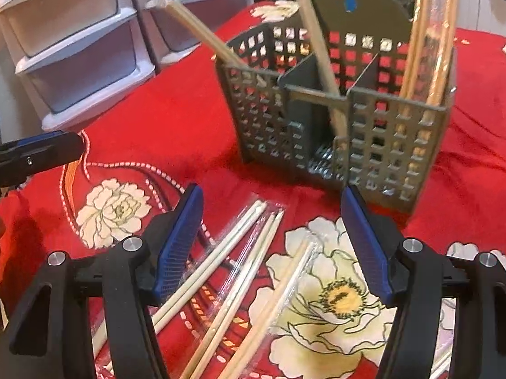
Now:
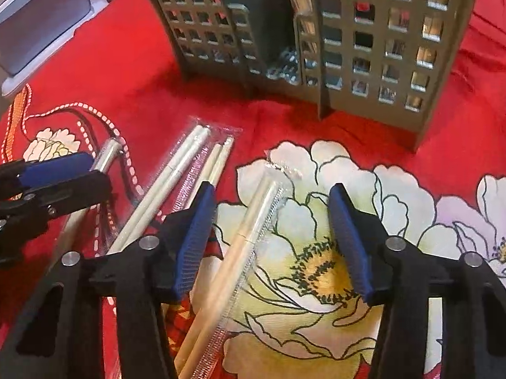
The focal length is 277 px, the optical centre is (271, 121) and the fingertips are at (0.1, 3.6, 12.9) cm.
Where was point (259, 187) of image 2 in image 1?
[301, 245]
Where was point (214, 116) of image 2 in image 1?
[268, 194]
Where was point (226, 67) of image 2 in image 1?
[279, 160]
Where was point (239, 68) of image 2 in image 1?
[289, 162]
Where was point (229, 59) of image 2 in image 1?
[282, 154]
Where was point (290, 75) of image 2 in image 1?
[324, 170]
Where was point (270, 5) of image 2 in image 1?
[314, 120]
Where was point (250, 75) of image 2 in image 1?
[297, 168]
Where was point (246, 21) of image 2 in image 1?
[301, 134]
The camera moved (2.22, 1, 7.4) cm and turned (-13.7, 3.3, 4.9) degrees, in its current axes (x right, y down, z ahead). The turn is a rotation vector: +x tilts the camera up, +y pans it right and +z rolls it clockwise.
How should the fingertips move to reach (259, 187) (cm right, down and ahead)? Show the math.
In image 1: (301, 245)
Lens distortion: too large to triangulate
Depth ≈ 13.5 cm
Right of the camera = (x − centre x) × depth / focal length = (259 − 271) × 13.5 / 277 = -0.6 cm
Down from the camera = (y − centre y) × depth / focal length = (187 − 121) × 13.5 / 277 = 3.2 cm
From the fingertips = (right, down, depth) − fingertips = (-0.6, 3.2, 13.5) − (0.1, 3.6, 12.9) = (-0.7, -0.4, 0.6) cm
Between the fingers? maybe
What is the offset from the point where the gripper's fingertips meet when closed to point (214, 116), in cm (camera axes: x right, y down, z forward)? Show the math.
In image 1: (268, 194)
Lens distortion: small
Corrected for the turn = (268, 194) rotated by (13.7, -3.3, -4.9) degrees = (256, 127)
Disparity in x = 256 − 214 = 42 px
Pixels from centre = 256 − 271 = -15 px
Depth = (focal length × move right − pixels from centre × move ahead) / disparity = (277 × 2.22 − (-15) × 7.4) / 42 = (614.94 − (-111)) / 42 = 725.94 / 42 = 17.3 cm
Right of the camera = (x − centre x) × depth / focal length = (214 − 271) × 17.3 / 277 = -3.6 cm
Down from the camera = (y − centre y) × depth / focal length = (116 − 121) × 17.3 / 277 = -0.3 cm
From the fingertips = (right, down, depth) − fingertips = (-3.6, -0.3, 17.3) − (0.1, 3.6, 12.9) = (-3.7, -3.9, 4.4) cm
Between the fingers? no
